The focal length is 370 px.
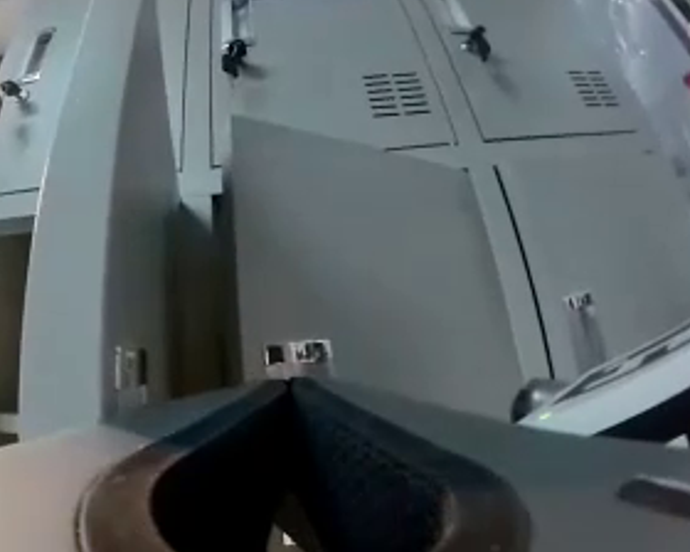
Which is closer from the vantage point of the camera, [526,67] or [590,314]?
[590,314]

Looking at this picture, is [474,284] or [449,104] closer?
[474,284]

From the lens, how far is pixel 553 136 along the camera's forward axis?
1.310 ft

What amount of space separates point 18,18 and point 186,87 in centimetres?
157.2

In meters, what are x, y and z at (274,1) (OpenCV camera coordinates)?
(-0.085, -0.360, 0.400)

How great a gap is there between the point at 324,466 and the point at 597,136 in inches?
19.45

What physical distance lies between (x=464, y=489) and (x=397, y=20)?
506mm

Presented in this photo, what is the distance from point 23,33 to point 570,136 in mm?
773

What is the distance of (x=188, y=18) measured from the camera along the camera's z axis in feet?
1.249

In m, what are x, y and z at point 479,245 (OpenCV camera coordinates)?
(0.128, -0.027, 0.349)

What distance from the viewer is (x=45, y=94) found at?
13.13 inches

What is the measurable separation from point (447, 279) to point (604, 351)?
7.34 inches

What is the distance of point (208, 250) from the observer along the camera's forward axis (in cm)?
32.1

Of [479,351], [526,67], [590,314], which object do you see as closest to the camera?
[479,351]

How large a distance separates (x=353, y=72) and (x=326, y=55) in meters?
0.041

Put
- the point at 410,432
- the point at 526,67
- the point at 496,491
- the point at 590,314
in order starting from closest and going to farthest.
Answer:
1. the point at 496,491
2. the point at 410,432
3. the point at 590,314
4. the point at 526,67

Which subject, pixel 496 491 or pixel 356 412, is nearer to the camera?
pixel 496 491

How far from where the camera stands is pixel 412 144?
371 mm

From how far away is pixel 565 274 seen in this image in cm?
35.7

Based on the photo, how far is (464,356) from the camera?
304 millimetres

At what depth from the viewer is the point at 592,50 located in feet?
1.464

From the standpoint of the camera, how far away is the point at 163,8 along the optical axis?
379 mm

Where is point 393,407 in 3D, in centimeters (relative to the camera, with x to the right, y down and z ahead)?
(1.3, 3.4, 9.6)
